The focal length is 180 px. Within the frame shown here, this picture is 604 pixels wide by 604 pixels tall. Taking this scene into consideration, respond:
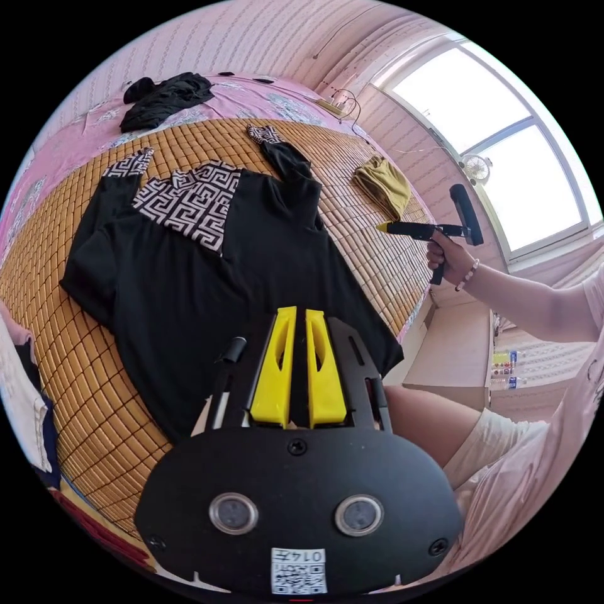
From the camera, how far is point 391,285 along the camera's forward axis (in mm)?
530

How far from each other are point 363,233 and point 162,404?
660mm

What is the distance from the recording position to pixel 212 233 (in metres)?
0.300

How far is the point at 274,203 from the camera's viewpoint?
38.7cm

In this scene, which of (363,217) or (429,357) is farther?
(429,357)

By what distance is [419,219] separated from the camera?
2.822 ft

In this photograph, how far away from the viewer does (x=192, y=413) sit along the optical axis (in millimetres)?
223

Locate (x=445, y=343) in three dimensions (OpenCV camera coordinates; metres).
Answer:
(1.434, 0.361, 1.429)

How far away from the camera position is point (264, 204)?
37.8cm

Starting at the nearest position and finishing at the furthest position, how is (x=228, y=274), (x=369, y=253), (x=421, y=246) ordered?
1. (x=228, y=274)
2. (x=369, y=253)
3. (x=421, y=246)

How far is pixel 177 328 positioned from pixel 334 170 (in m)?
0.734

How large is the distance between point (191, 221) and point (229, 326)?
0.224m

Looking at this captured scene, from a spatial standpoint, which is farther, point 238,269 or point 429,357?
point 429,357

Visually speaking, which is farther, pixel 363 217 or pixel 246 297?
pixel 363 217

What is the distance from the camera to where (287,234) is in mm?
386

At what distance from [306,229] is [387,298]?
31.2cm

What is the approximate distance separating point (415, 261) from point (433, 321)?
1.695 meters

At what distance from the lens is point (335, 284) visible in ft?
1.364

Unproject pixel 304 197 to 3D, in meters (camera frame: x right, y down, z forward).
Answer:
(0.002, -0.281, 0.401)

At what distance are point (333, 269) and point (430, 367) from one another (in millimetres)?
1540

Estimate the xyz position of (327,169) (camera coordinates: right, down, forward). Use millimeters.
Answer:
(91, -523, 545)

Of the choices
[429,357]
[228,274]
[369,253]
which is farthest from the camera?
[429,357]

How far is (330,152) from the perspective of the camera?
1.969ft
